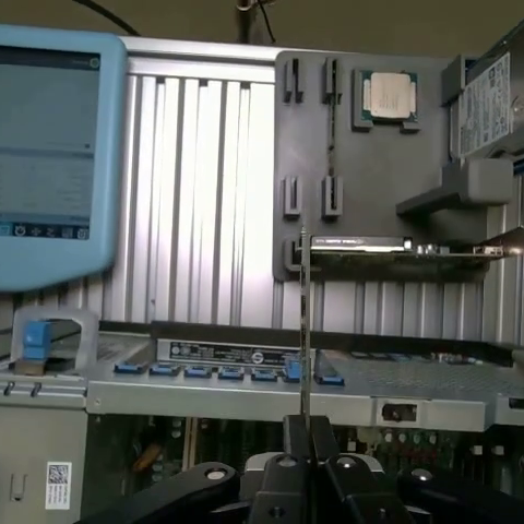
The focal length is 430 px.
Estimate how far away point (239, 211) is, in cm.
40.9
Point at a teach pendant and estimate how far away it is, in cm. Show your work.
Position in the image: (11, 142)
Edges: (25, 27), (25, 289)
Span in pixels = 289 - 27 = 262 px
Real span: about 22.4 cm
Depth = focal length * real span / span in pixels = 430 * 22.4 / 262 = 36.8 cm
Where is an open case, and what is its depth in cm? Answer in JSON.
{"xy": [251, 397], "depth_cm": 23.6}
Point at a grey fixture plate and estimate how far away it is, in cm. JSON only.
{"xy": [382, 186], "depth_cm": 40.7}
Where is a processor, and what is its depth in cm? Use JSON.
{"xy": [388, 96], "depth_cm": 39.5}
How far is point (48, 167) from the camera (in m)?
0.37
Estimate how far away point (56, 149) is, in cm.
36.7
